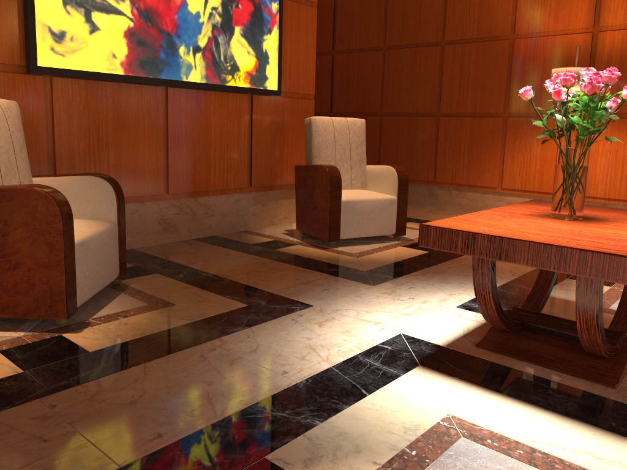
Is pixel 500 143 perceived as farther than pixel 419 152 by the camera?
No

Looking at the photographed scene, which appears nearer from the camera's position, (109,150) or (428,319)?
(428,319)

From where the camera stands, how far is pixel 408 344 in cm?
223

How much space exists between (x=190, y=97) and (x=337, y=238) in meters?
1.49

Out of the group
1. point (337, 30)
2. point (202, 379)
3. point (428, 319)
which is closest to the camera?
point (202, 379)

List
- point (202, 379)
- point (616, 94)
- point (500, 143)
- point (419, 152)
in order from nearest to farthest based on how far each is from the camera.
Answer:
point (202, 379) → point (616, 94) → point (500, 143) → point (419, 152)

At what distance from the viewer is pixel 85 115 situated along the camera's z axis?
3.39 metres

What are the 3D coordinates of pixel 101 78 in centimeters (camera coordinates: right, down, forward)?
(-131, -83, 336)

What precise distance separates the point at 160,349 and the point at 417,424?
1.03 m

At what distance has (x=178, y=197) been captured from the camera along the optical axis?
4.00 metres

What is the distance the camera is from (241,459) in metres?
1.42

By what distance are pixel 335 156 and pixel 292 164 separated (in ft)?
1.86

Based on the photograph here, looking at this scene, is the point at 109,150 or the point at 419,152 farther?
the point at 419,152

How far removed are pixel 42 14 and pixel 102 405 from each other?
7.79 ft

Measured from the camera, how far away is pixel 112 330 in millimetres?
2280

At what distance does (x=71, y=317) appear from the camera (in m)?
2.42

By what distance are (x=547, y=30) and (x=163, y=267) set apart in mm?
4426

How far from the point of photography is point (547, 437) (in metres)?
1.57

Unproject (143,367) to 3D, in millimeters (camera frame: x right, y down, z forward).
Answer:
(-609, 553, 1944)

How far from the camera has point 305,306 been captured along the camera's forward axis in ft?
8.75

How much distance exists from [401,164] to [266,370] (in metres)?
5.02

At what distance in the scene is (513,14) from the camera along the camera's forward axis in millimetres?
5630

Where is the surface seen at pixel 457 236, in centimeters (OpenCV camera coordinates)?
(50, 8, 187)
